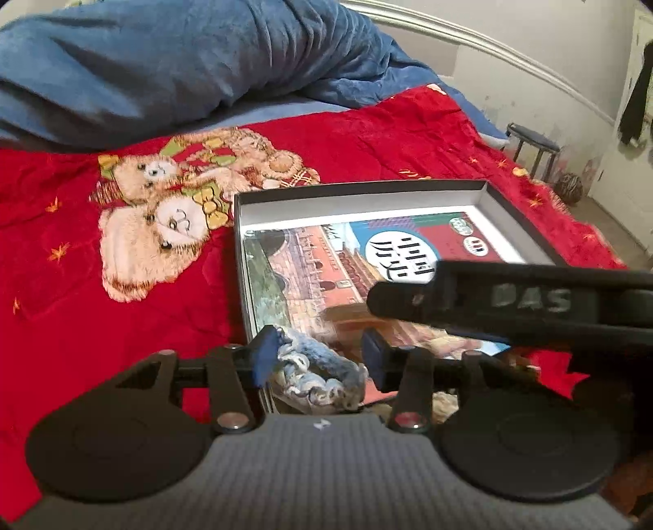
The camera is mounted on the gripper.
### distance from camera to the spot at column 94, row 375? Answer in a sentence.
The photo places the spot at column 94, row 375 at a depth of 16.0 centimeters.

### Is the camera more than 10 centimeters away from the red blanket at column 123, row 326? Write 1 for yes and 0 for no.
1

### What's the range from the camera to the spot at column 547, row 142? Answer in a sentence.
The spot at column 547, row 142 appears at a camera distance of 109.3 centimeters.

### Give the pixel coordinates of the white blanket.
I can't tell, because I don't see any white blanket.

